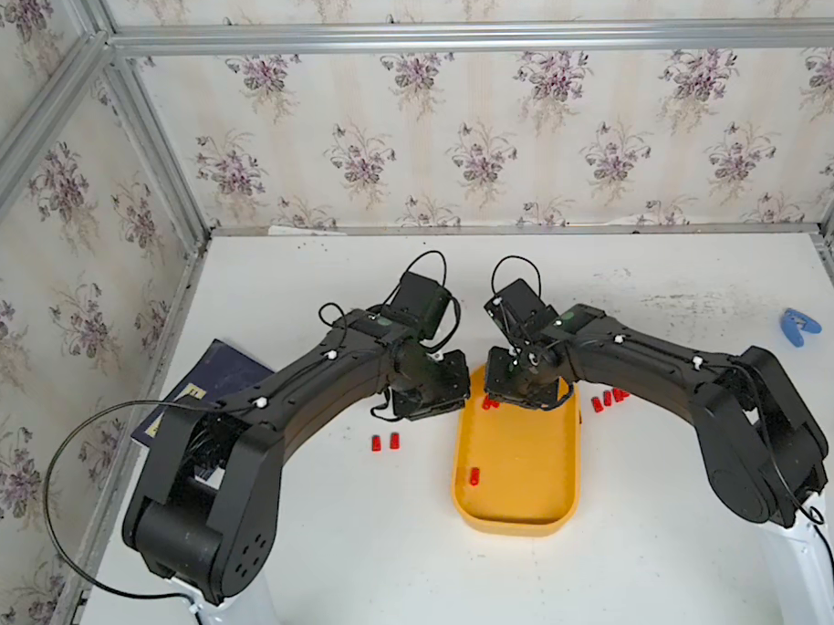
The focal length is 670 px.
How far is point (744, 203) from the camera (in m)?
1.235
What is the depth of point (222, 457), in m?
0.517
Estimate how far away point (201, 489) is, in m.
0.504
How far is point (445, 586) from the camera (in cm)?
83.8
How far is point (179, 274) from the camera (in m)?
1.212
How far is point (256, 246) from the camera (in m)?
1.227
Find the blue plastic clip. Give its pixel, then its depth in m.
(793, 323), 1.084 m
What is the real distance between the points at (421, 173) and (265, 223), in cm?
31.6
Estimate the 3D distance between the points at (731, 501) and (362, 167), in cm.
83.4
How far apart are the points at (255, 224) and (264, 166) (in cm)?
13.8
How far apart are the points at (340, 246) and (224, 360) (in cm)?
30.7
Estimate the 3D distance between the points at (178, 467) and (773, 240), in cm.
109.6
